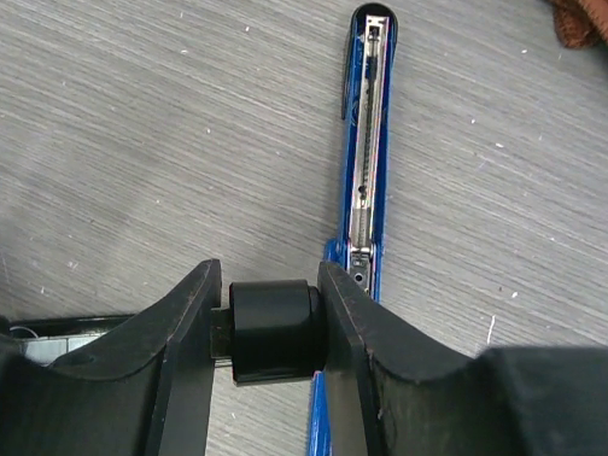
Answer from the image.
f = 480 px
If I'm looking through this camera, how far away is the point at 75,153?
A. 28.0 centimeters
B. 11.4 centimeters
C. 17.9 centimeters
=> A
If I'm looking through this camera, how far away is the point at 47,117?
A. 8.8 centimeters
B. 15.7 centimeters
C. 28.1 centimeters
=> C
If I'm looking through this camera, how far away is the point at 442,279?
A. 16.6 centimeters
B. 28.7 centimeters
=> B
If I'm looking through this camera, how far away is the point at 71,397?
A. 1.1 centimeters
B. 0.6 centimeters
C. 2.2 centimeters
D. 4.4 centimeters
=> D
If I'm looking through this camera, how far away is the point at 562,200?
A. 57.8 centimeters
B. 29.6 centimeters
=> B
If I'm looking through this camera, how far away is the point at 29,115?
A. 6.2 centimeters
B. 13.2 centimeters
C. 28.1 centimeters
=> C
